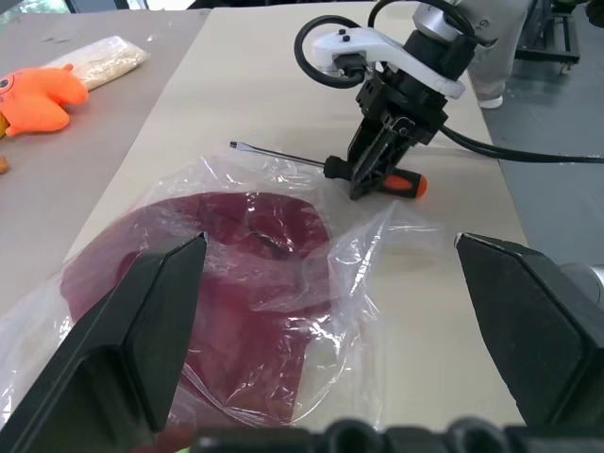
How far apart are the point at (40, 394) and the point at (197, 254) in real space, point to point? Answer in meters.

0.044

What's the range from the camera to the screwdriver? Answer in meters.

0.288

